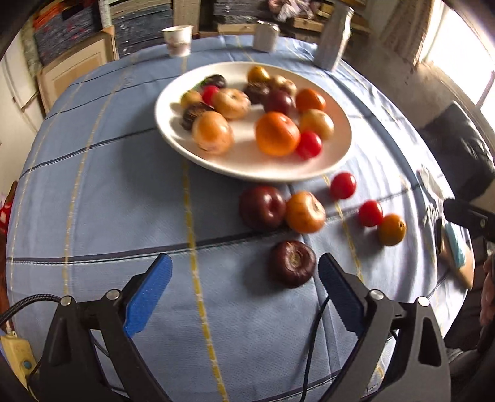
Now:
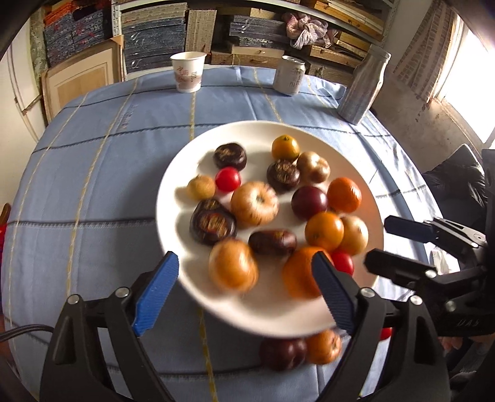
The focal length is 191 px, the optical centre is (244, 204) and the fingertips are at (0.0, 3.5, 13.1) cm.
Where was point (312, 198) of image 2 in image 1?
[278, 97]
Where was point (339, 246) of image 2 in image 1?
[305, 128]
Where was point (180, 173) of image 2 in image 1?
[173, 93]
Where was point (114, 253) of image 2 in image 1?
[120, 157]
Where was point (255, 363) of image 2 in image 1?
[239, 232]
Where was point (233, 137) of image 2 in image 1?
[215, 72]
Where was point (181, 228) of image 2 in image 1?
[174, 124]
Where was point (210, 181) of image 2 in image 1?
[197, 93]
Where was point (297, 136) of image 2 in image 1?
[268, 69]
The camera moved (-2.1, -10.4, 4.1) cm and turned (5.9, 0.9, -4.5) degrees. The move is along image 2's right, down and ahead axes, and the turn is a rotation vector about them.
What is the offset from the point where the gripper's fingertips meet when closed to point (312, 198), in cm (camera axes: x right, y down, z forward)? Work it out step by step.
Match in image 1: (278, 97)
Lens distortion: too large to triangulate
Estimated depth: about 18.5 cm
Right of the camera: about 6.9 cm
Down from the camera: about -0.6 cm
From the fingertips = (right, down, depth) - fingertips = (6.9, -0.6, 18.5) - (0.0, 3.5, 13.1) = (6.9, -4.1, 5.4) cm
Between the fingers? no
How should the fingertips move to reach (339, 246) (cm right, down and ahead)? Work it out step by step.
Match in image 1: (305, 128)
Lens distortion: too large to triangulate
Estimated depth: about 17.2 cm
Right of the camera: about 9.6 cm
Down from the camera: about 4.3 cm
From the fingertips = (right, down, depth) - fingertips = (9.6, 4.3, 17.2) - (0.0, 3.5, 13.1) = (9.6, 0.8, 4.1) cm
Between the fingers? no
